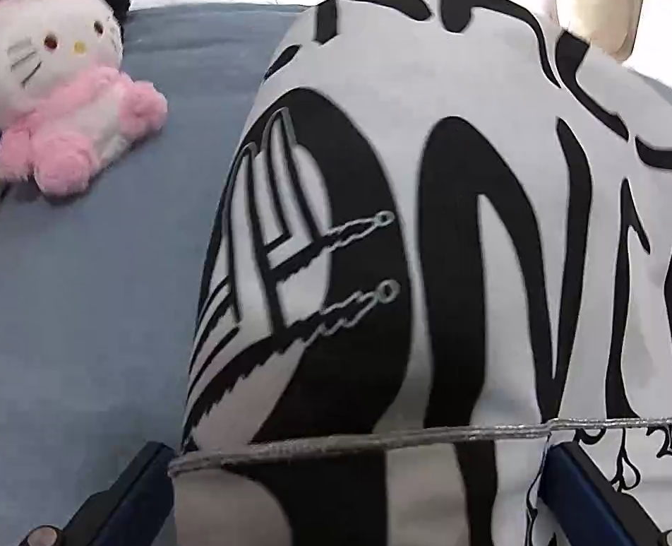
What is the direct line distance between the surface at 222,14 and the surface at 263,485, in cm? Around 76.1 cm.
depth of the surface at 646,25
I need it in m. Around 0.663 m.
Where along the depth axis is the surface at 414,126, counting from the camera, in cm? Around 9.5 cm.
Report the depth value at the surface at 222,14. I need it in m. Around 0.633 m.
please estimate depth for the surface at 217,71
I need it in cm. Around 48.9 cm.
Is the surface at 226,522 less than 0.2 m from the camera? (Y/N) Y.
